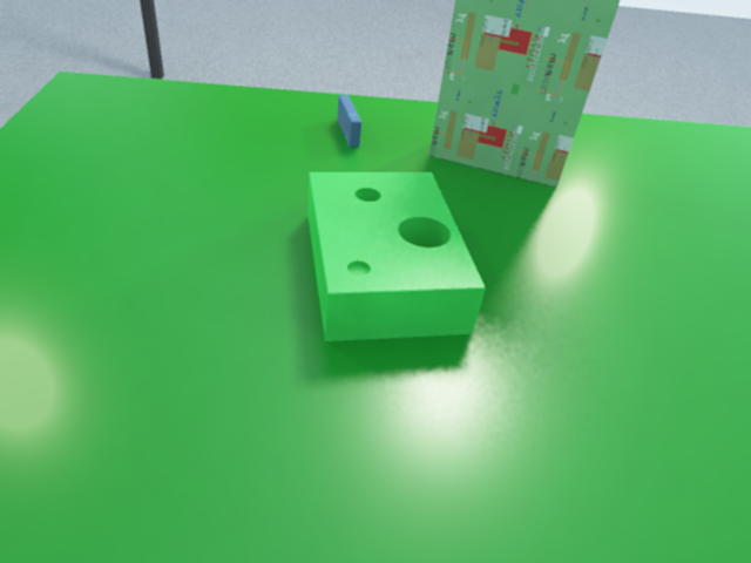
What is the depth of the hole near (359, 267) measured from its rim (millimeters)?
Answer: 3 millimeters.
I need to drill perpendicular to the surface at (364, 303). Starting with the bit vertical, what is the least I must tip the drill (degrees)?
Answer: 90 degrees.
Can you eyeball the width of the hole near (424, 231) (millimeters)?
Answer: 29 millimeters.
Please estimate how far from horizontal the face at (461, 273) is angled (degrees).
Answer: 0 degrees.
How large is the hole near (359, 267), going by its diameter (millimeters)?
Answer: 12 millimeters.
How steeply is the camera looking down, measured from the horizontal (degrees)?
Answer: 40 degrees.
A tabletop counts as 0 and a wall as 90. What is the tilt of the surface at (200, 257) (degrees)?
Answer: 0 degrees.
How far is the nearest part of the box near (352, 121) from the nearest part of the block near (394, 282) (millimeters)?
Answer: 93 millimeters.
